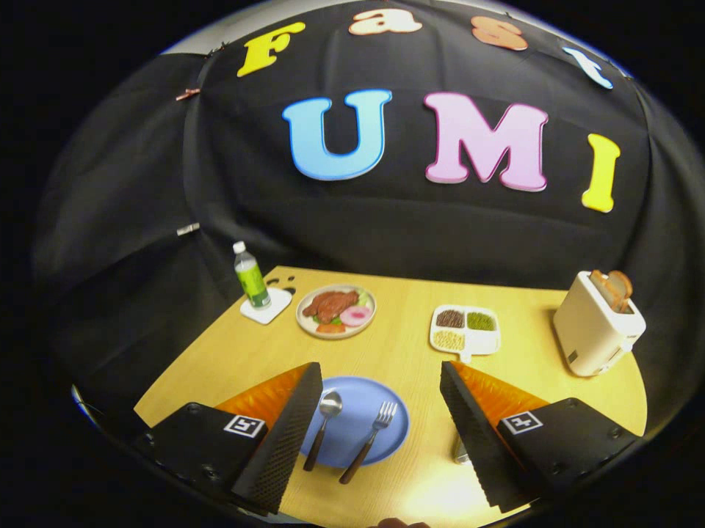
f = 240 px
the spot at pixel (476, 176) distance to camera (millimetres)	548
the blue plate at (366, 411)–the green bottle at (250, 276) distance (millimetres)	451
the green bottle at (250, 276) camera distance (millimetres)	584
